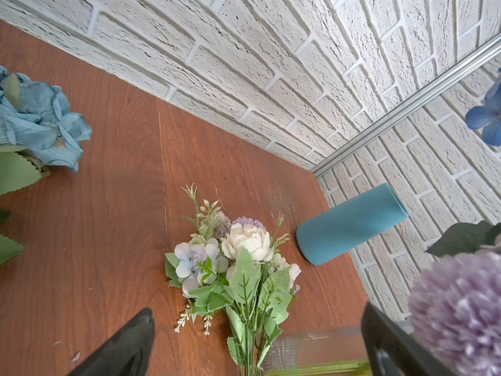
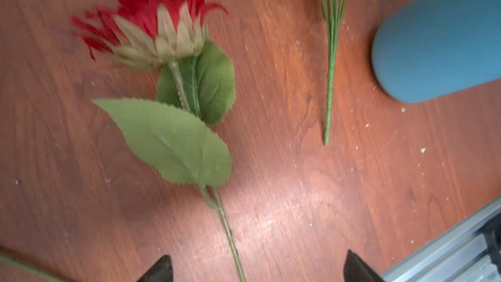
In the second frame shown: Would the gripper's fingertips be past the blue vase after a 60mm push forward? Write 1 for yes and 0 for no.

0

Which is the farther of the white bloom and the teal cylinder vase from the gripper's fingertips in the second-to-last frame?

teal cylinder vase

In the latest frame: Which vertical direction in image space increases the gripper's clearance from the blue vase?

down

